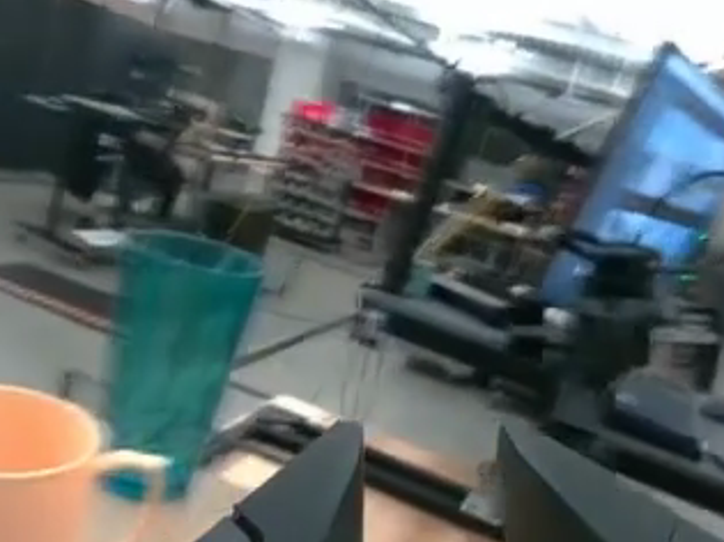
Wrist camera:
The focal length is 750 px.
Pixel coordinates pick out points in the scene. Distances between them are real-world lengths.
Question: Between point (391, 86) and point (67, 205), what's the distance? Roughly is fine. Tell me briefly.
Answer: The estimated distance from point (67, 205) to point (391, 86) is 201 cm.

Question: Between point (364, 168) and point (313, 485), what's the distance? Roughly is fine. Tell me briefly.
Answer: The estimated distance from point (313, 485) to point (364, 168) is 466 cm.

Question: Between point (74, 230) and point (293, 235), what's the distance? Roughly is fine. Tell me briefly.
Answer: The estimated distance from point (293, 235) to point (74, 230) is 140 cm.

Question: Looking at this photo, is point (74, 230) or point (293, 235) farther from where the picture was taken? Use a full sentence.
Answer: Between point (74, 230) and point (293, 235), the object deeper in the scene is point (293, 235).

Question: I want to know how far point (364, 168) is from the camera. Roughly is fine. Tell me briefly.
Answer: The z-distance from the camera to point (364, 168) is 470 cm.

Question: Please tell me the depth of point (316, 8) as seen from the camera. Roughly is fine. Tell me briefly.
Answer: Point (316, 8) appears at a camera distance of 455 cm.

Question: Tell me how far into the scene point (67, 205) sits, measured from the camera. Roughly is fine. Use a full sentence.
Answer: Seen from the camera, point (67, 205) lies at a depth of 413 cm.

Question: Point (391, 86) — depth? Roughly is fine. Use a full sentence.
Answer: As far as I can tell, point (391, 86) is 461 cm from the camera.

